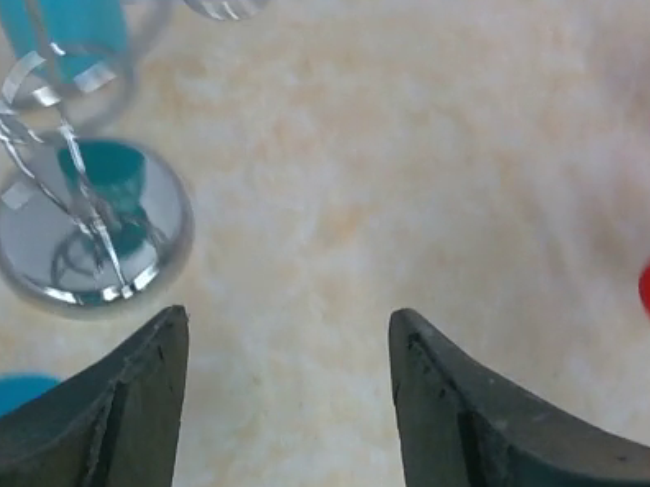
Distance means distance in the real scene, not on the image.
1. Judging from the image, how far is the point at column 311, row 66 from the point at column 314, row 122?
I get 61 millimeters.
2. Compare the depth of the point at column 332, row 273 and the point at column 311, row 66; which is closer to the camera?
The point at column 332, row 273, I think.
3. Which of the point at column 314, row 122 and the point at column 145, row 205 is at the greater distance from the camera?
The point at column 314, row 122, I'd say.
